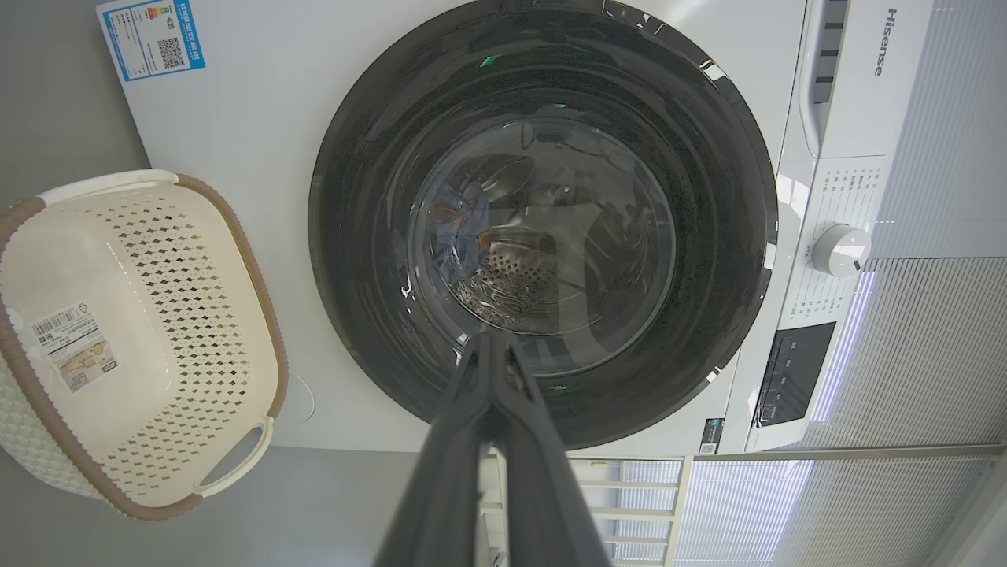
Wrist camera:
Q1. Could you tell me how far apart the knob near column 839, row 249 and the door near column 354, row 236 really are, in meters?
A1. I get 0.457 meters.

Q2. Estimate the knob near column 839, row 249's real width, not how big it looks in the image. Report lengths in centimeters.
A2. I'd estimate 4.6 centimeters.

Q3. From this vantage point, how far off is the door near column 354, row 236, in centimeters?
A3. It's 36.8 centimeters away.

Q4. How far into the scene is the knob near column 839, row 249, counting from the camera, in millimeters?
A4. Approximately 346 millimeters.

